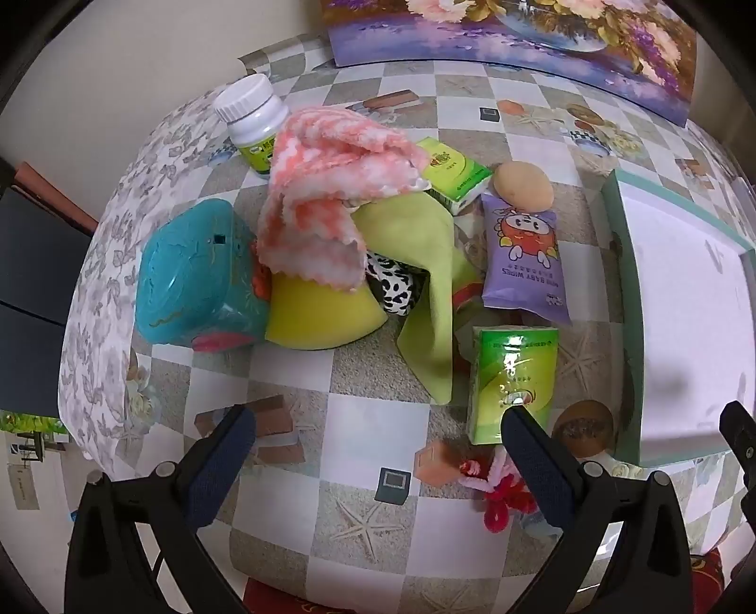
Since the box at [189, 279] won't move, the toy must go to the left in the image to meet it.
the on-screen vertical direction for getting the sponge to the bottle is up
Which way the bottle moves to reach the toy, left or right in the image: right.
With the camera unmoved, the horizontal direction the wipes must move in to be centred is left.
Which way the box at [189, 279] moves to reach the cloth at [430, 286], left or right in the image: right.
In the photo, the sponge appears, relative to the box at [189, 279], more to the right.
